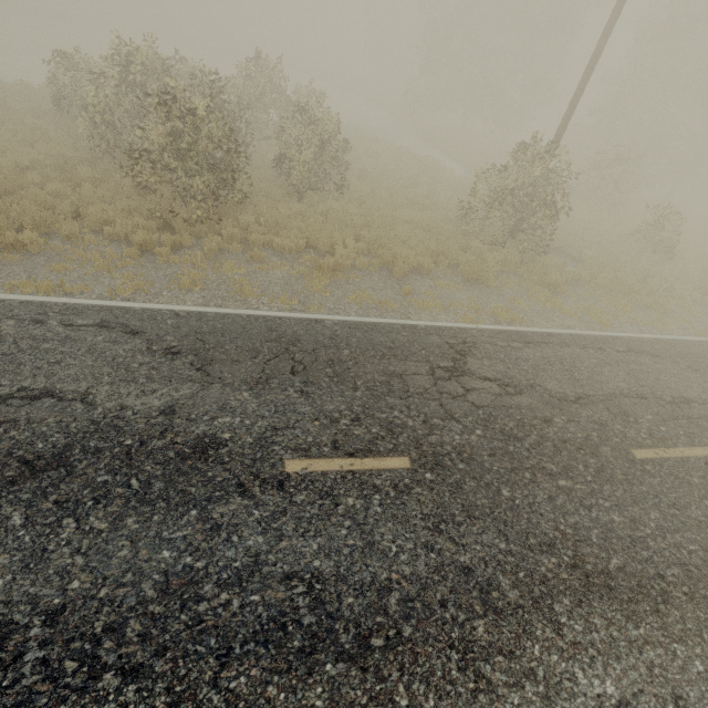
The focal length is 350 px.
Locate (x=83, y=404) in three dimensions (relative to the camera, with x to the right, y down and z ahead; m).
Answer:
(-3.73, 0.69, 4.88)

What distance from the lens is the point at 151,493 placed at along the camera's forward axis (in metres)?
4.15

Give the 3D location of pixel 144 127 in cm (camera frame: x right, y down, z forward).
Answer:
(-520, -562, 879)

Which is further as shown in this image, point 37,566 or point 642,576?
point 642,576

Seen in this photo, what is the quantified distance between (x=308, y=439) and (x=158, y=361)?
9.26ft

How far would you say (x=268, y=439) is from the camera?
498cm

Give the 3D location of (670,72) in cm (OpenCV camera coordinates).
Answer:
(1852, -1645, 2069)

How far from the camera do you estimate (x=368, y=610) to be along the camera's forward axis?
12.1 feet

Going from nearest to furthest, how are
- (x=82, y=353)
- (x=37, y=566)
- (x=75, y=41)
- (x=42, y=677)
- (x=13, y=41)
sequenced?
1. (x=42, y=677)
2. (x=37, y=566)
3. (x=82, y=353)
4. (x=13, y=41)
5. (x=75, y=41)

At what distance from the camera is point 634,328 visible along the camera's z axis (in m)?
10.2

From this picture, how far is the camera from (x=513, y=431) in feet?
19.5

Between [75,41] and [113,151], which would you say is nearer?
[113,151]

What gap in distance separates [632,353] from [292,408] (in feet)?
27.8

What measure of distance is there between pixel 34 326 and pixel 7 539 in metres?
3.71

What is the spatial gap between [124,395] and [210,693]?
3.73m

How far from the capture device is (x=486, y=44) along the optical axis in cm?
2908

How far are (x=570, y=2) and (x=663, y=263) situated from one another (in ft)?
69.8

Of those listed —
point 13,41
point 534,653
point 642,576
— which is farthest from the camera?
point 13,41

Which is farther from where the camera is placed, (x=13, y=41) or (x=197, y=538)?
(x=13, y=41)

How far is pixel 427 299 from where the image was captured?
29.7 ft

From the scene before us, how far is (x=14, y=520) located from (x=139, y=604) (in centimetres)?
167

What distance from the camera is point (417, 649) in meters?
3.54
